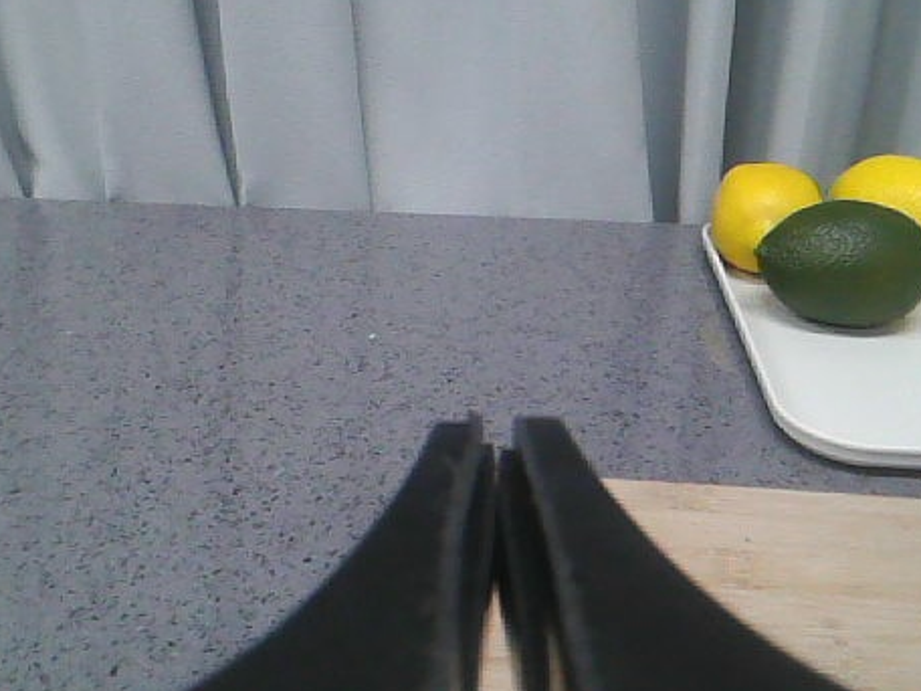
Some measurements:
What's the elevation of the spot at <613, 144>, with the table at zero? It's 2.1 inches up.
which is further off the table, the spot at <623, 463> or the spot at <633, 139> The spot at <633, 139> is higher.
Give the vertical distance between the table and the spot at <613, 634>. Its height is 7.0 inches.
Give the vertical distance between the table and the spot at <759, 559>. It's 0.6 inches up.
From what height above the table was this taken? It's 9.1 inches up.
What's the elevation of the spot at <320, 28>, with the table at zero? Its height is 4.8 inches.
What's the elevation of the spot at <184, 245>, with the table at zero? It's 0.0 inches up.
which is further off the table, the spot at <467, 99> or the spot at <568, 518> It's the spot at <568, 518>.
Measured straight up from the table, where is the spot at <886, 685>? It's 0.6 inches up.
